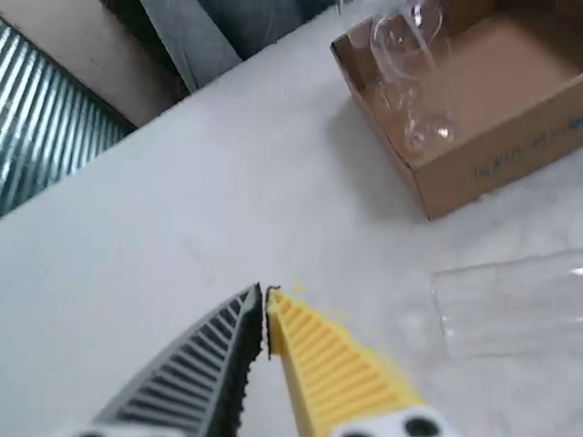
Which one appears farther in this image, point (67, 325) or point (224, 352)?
point (67, 325)

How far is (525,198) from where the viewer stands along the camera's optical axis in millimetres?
250

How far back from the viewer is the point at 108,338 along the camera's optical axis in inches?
13.78

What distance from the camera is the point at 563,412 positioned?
181 millimetres

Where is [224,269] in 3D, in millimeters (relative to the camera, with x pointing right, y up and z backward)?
(-56, -41, -334)

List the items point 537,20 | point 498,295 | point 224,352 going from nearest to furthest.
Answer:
point 224,352 < point 498,295 < point 537,20

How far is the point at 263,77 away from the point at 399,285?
0.294 meters

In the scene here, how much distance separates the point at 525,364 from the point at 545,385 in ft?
0.042

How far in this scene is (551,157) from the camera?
24.9 centimetres

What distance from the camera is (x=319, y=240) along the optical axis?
1.004ft

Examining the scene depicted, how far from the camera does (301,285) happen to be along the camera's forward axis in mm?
292

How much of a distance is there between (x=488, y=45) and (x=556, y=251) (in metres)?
0.198

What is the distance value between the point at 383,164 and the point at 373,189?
0.025 metres

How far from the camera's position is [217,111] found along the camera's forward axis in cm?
46.2

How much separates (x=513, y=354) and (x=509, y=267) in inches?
1.93

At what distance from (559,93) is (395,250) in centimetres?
12.5

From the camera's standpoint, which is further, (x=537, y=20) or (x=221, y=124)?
(x=221, y=124)

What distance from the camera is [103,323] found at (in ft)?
1.195

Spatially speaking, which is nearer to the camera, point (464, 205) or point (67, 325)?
point (464, 205)

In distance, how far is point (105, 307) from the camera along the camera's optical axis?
0.374 m

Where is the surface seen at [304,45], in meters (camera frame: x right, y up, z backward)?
(0.013, 0.189, -0.446)

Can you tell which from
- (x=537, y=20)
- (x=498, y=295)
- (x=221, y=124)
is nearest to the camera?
(x=498, y=295)

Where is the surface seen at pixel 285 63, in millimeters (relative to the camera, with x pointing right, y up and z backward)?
(-8, 169, -446)
